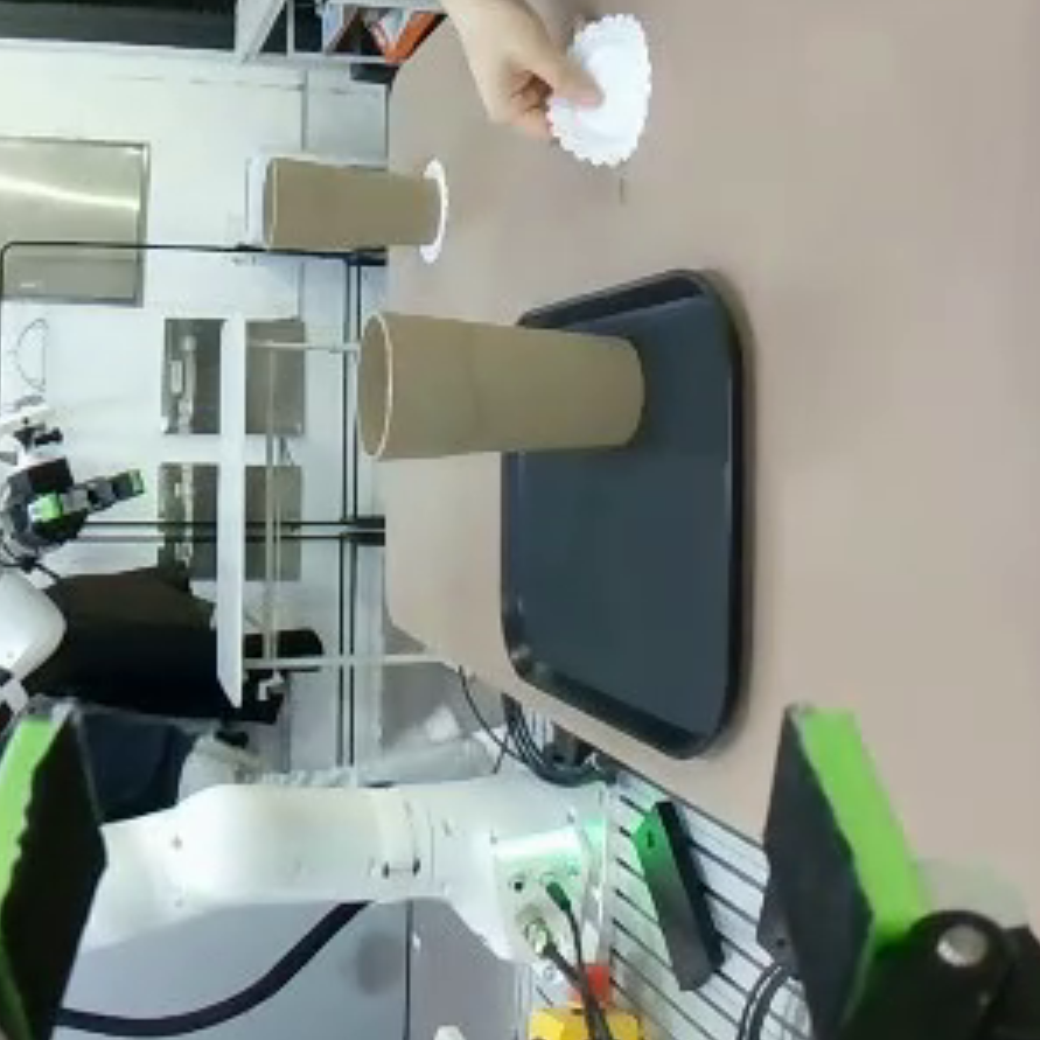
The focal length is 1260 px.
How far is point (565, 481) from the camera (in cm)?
84.5
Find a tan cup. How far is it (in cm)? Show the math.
Pixel: (446, 386)
Edges: (358, 385), (642, 385)
Apparent size = 642 − 358 = 284 px
Real size ≈ 16.9 cm
Depth = focal length × real size / apparent size = 1260 × 16.9 / 284 = 75.0 cm
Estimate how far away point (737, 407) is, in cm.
61.3
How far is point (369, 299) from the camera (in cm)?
478.6
